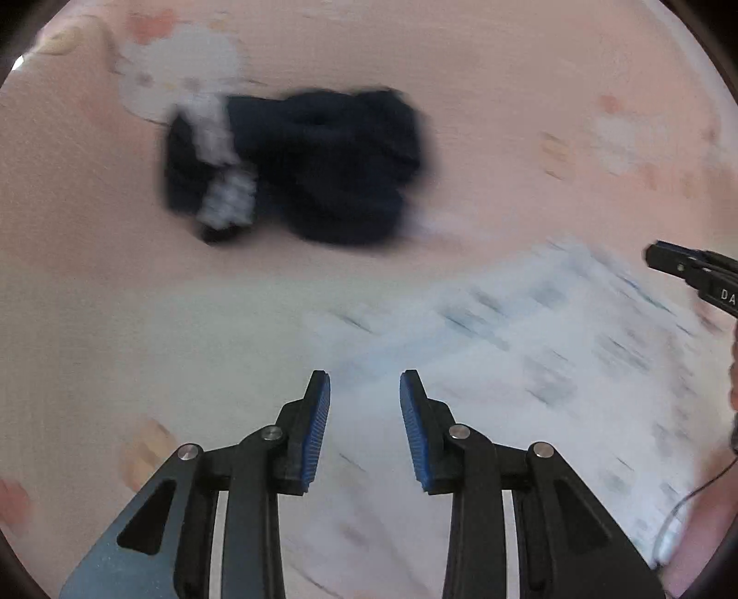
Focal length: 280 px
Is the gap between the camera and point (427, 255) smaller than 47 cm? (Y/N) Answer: Y
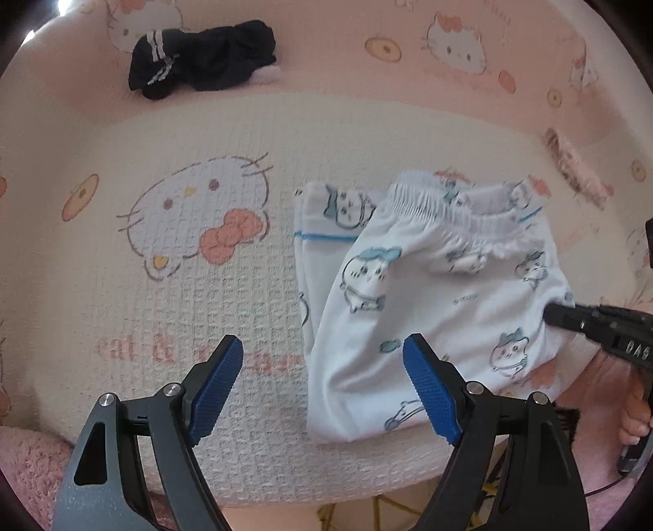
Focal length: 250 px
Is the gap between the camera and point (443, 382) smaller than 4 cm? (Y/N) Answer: N
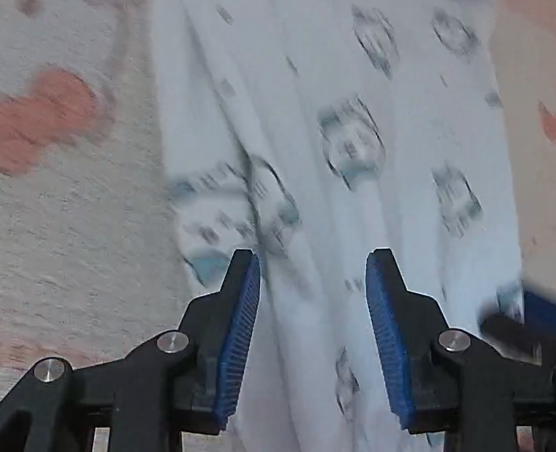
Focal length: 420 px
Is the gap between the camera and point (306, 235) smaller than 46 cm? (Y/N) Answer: Y
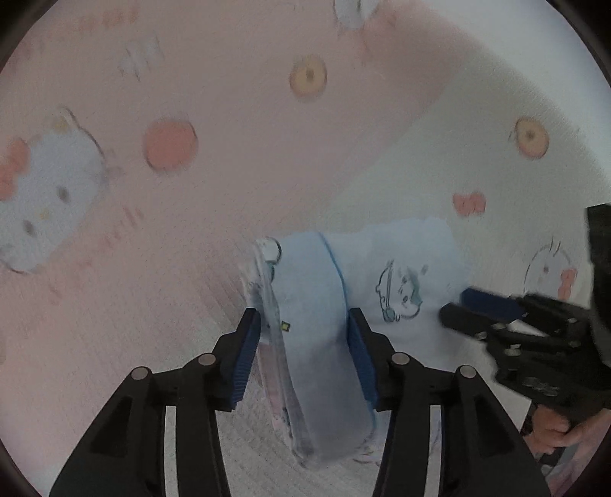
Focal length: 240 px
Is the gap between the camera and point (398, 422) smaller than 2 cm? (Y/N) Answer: N
